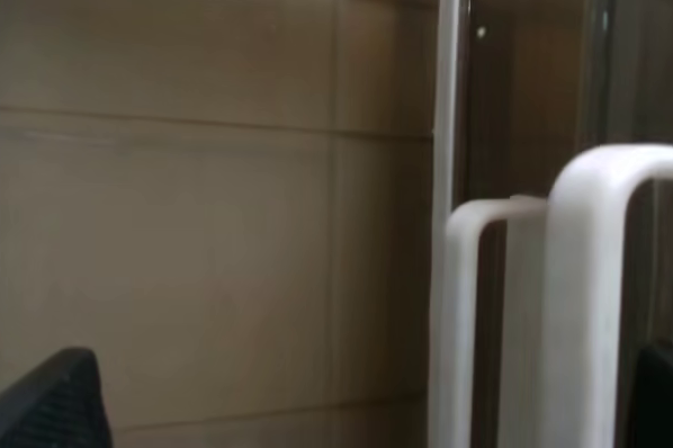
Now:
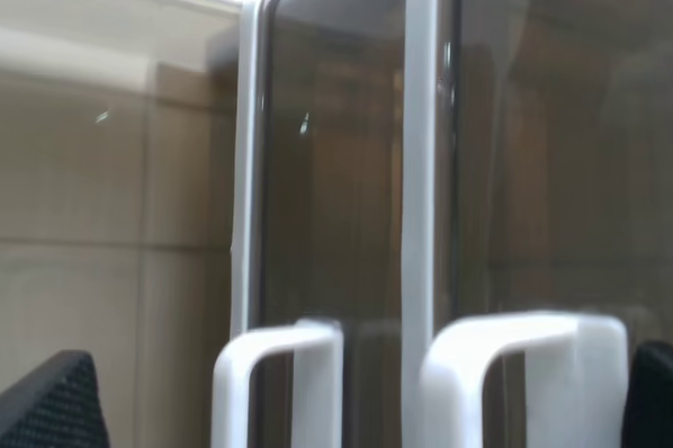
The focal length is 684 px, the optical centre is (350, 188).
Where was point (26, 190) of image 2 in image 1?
[236, 80]
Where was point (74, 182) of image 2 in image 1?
[276, 73]
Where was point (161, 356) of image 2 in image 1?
[352, 236]
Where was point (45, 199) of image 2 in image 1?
[252, 89]
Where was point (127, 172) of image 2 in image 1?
[320, 64]
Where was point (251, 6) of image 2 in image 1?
out of view
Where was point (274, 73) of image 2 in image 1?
out of view
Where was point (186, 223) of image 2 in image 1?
[372, 113]
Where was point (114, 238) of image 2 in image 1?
[310, 126]
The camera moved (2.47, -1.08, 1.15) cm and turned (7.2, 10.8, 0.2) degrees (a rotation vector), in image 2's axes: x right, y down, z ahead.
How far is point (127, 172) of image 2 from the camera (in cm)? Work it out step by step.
Match in image 1: (320, 64)
Lens distortion: small
With the camera's turn undone = (320, 64) rotated by (-7.2, -10.8, -0.2) degrees = (189, 150)
Disparity in x = 189 - 127 = 62 px
Pixels from centre = 189 - 350 = -161 px
Depth = (focal length × move right - pixels from centre × move ahead) / disparity = (684 × 2.47 - (-161) × 1.15) / 62 = (1689.48 - (-185.15)) / 62 = 1874.63 / 62 = 30.2 cm
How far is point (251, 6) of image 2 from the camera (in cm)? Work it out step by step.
Match in image 1: out of view, so can't triangulate
Estimated depth ≈ 26.6 cm
